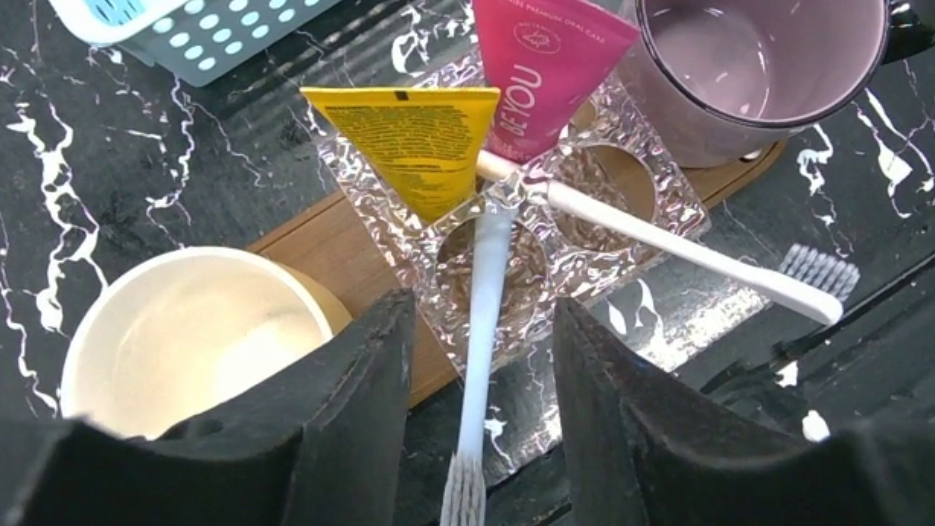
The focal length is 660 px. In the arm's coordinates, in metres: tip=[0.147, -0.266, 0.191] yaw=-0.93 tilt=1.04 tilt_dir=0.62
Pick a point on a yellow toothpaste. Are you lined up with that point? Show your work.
Yellow toothpaste: at (414, 127)
Spot straight below the gripper: (478, 319)
Error right in the picture ≈ -0.017 m
Error up in the picture ≈ 0.048 m
Picture right, in the arm's axes = (cos(yaw), sin(yaw)) = (cos(-0.93), sin(-0.93)) = (0.598, -0.802)
Picture up, in the arm's axes = (-sin(yaw), cos(yaw)) = (0.802, 0.598)
Move = error right · picture right + error up · picture up = -0.017 · (0.598, -0.802) + 0.048 · (0.802, 0.598) = (0.028, 0.042) m
Goal = tip + move = (0.147, -0.266) + (0.028, 0.042) = (0.175, -0.224) m
Length of the move = √(0.028² + 0.042²) = 0.050 m
Lined up (within 0.02 m)? 0.050 ≥ 0.02, so no
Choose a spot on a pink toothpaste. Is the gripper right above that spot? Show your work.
Pink toothpaste: at (553, 41)
Spot straight below the gripper: (478, 319)
Error right in the picture ≈ 0.019 m
Error up in the picture ≈ 0.071 m
Picture right, in the arm's axes = (cos(yaw), sin(yaw)) = (cos(-0.93), sin(-0.93)) = (0.598, -0.802)
Picture up, in the arm's axes = (-sin(yaw), cos(yaw)) = (0.802, 0.598)
Move = error right · picture right + error up · picture up = 0.019 · (0.598, -0.802) + 0.071 · (0.802, 0.598) = (0.068, 0.027) m
Goal = tip + move = (0.147, -0.266) + (0.068, 0.027) = (0.215, -0.239) m
Length of the move = √(0.068² + 0.027²) = 0.073 m
Lined up (within 0.02 m)? 0.073 ≥ 0.02, so no
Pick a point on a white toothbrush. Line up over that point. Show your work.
White toothbrush: at (813, 270)
Spot straight below the gripper: (478, 319)
Error right in the picture ≈ 0.091 m
Error up in the picture ≈ 0.012 m
Picture right, in the arm's axes = (cos(yaw), sin(yaw)) = (cos(-0.93), sin(-0.93)) = (0.598, -0.802)
Picture up, in the arm's axes = (-sin(yaw), cos(yaw)) = (0.802, 0.598)
Move = error right · picture right + error up · picture up = 0.091 · (0.598, -0.802) + 0.012 · (0.802, 0.598) = (0.064, -0.066) m
Goal = tip + move = (0.147, -0.266) + (0.064, -0.066) = (0.211, -0.332) m
Length of the move = √(0.064² + (-0.066)²) = 0.092 m
Lined up to begin with (within 0.02 m)? 0.092 ≥ 0.02, so no
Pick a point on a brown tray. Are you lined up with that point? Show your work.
Brown tray: at (320, 241)
Spot straight below the gripper: (478, 319)
Error right in the picture ≈ -0.071 m
Error up in the picture ≈ 0.038 m
Picture right, in the arm's axes = (cos(yaw), sin(yaw)) = (cos(-0.93), sin(-0.93)) = (0.598, -0.802)
Picture up, in the arm's axes = (-sin(yaw), cos(yaw)) = (0.802, 0.598)
Move = error right · picture right + error up · picture up = -0.071 · (0.598, -0.802) + 0.038 · (0.802, 0.598) = (-0.012, 0.080) m
Goal = tip + move = (0.147, -0.266) + (-0.012, 0.080) = (0.135, -0.186) m
Length of the move = √((-0.012)² + 0.080²) = 0.081 m
Lined up (within 0.02 m)? 0.081 ≥ 0.02, so no
